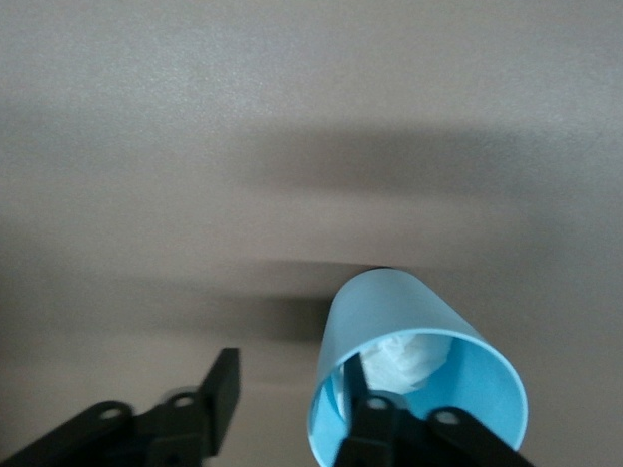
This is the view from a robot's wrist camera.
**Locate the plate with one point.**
I can't tell, because I don't see any plate.

**What is the true 3D distance from the surface at (50,129) to the surface at (496,209)?**
22.5 centimetres

**Estimate depth: the surface at (493,300).**
21.0 centimetres

**Locate the crumpled white wad and estimate the distance from the camera (cm).**
(401,358), 18.4 centimetres

